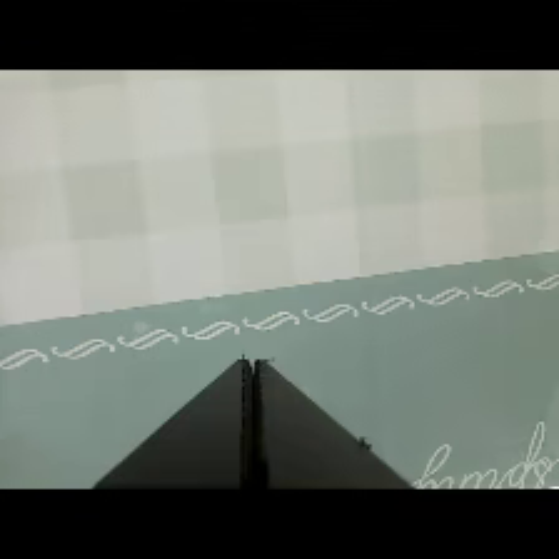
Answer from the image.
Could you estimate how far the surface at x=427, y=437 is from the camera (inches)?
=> 14 inches
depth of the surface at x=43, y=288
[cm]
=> 32 centimeters
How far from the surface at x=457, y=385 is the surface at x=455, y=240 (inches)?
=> 3 inches
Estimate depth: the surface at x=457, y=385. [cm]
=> 36 centimeters
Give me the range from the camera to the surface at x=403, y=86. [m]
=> 0.34 meters
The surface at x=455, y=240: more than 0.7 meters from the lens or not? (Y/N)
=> N
